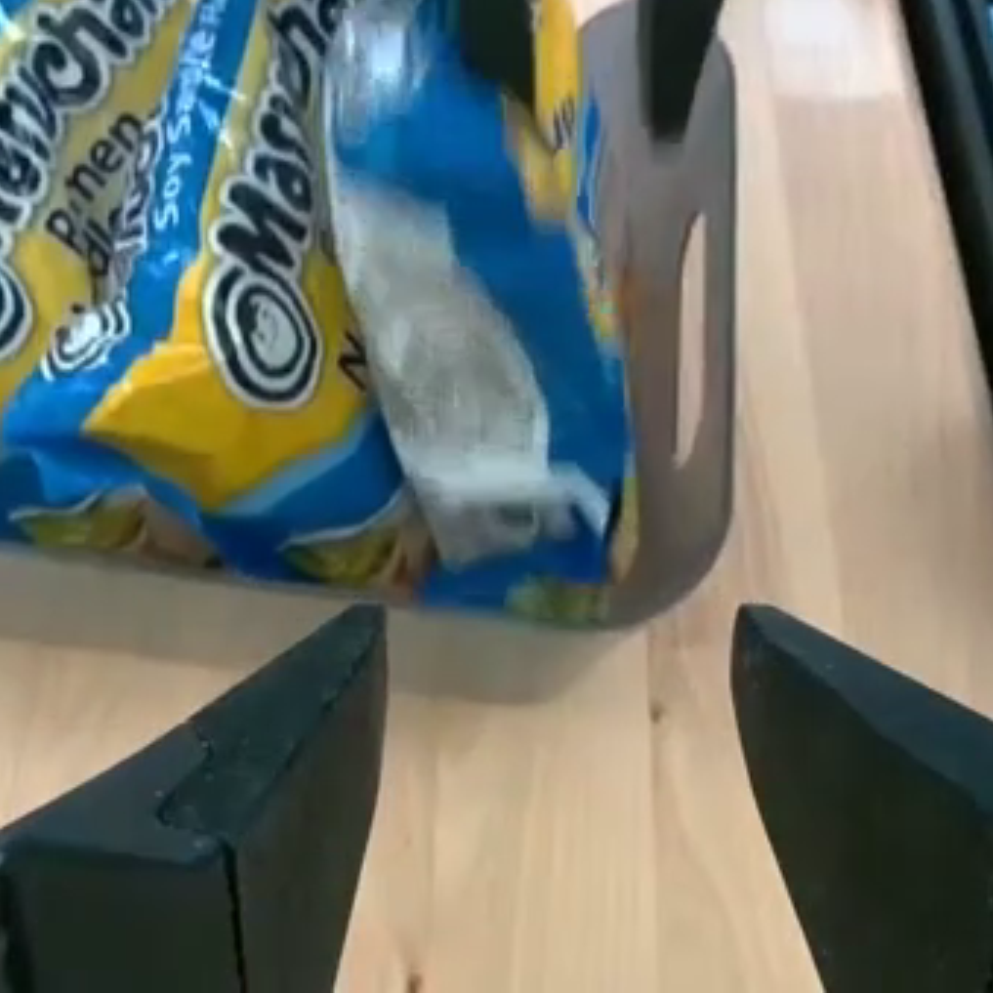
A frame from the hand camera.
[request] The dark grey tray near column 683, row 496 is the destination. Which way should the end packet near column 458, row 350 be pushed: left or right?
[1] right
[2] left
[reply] 1
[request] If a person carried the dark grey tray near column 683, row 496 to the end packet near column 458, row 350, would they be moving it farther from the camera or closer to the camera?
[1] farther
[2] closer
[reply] 2
